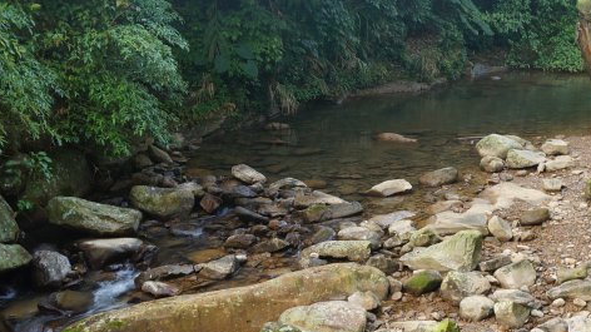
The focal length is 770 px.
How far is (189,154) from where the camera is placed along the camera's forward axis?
10969 millimetres

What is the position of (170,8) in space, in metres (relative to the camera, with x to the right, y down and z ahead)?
(-1.69, -2.14, 10.72)

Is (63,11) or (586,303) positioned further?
(63,11)

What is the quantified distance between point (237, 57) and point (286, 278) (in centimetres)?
754

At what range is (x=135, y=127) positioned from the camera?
8679 millimetres

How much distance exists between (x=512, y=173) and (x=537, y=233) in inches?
95.9

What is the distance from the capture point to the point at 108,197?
29.0 ft

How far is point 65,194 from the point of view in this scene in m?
8.26

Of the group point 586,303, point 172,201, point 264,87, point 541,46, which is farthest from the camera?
point 541,46

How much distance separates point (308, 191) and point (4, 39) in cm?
361

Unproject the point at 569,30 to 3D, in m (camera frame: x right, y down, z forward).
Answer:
(7.04, -3.47, 19.54)

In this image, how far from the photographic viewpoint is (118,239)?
23.7 ft

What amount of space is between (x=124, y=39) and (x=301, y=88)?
20.9ft

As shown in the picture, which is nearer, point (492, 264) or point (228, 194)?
point (492, 264)

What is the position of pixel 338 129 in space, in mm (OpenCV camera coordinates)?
(716, -586, 12565)

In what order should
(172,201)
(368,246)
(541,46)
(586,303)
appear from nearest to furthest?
(586,303), (368,246), (172,201), (541,46)

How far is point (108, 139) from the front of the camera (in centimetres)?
850

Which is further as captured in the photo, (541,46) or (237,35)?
(541,46)

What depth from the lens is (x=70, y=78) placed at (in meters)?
8.35

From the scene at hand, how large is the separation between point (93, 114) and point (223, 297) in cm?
367

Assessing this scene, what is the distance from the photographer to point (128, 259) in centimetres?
711

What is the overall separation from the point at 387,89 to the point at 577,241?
10.4m

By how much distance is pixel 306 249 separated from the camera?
274 inches
